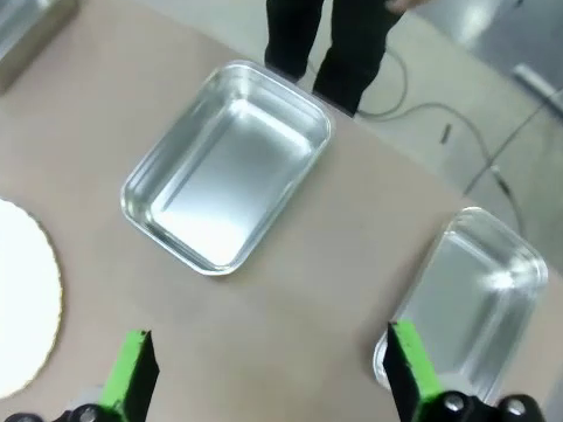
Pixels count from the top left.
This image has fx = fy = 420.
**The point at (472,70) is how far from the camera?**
153.4 cm

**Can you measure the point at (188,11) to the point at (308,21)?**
78.0 cm

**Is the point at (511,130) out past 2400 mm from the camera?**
No

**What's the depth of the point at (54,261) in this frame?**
37.4 cm

